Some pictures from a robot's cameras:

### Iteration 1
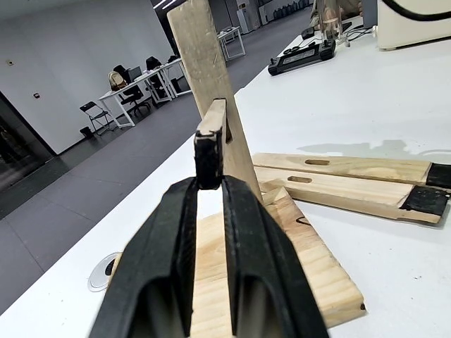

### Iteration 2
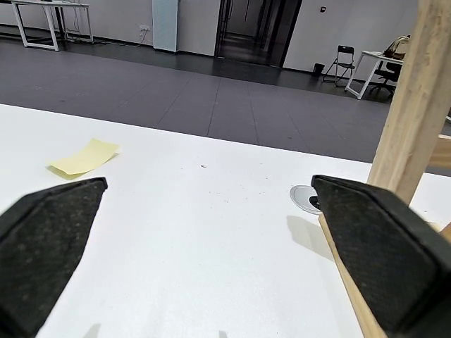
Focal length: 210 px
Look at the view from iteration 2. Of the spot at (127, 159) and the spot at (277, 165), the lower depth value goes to the spot at (127, 159).
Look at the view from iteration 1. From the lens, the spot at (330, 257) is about 186 millimeters away.
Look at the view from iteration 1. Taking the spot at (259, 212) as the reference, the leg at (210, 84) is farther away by 103 millimeters.
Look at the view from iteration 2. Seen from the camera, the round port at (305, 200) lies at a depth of 305 millimeters.
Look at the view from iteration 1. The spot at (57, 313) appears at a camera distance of 288 millimeters.
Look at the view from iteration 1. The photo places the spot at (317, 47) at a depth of 760 millimeters.
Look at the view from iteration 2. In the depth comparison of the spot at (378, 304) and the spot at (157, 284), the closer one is the spot at (378, 304).
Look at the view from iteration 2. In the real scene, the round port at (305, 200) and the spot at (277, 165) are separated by 87 millimeters, point to point.
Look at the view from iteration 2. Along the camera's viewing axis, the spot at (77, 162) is 292 millimeters out.
